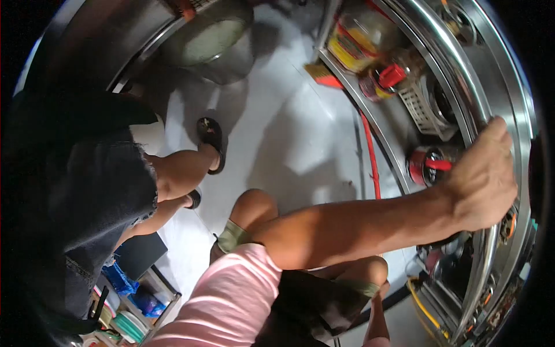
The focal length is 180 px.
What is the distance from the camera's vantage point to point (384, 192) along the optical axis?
2.296 ft

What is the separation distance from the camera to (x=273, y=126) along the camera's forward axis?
728 mm

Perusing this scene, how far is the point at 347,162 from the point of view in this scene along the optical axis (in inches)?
28.92

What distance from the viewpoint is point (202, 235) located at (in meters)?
0.819

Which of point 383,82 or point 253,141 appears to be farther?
point 253,141

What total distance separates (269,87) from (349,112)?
0.365 metres

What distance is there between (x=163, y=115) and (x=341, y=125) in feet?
2.801

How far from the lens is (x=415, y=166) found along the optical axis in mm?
462

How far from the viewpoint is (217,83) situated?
68.7 cm

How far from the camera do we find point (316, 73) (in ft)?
2.048

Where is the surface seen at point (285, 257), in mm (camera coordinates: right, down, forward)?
(15, 88, 190)

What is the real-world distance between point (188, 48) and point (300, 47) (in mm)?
490

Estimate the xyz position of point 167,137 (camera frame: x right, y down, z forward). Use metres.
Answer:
(-0.524, -0.210, 0.757)

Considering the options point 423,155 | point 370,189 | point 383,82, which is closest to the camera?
point 383,82

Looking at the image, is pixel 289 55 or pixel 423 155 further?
pixel 289 55

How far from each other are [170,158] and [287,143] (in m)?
0.475

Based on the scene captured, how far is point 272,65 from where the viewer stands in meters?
0.667

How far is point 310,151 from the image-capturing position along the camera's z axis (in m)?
0.736

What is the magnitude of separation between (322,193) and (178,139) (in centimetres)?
73.2

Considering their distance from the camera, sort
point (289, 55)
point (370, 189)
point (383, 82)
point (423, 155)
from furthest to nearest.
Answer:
point (370, 189) → point (289, 55) → point (423, 155) → point (383, 82)

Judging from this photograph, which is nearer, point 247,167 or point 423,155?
point 423,155

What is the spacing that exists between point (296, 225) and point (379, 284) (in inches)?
16.63

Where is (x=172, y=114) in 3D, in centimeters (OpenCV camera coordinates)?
(-49.8, -32.2, 73.6)
